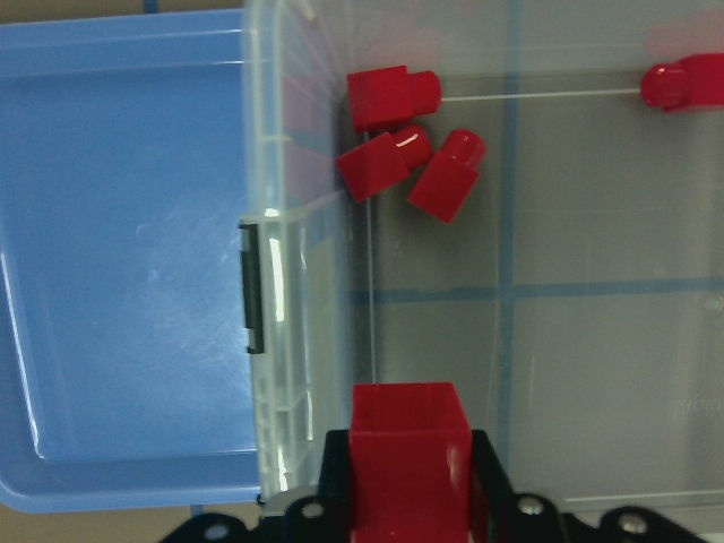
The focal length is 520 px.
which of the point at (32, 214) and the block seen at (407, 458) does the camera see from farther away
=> point at (32, 214)
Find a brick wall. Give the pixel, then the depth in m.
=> no brick wall visible
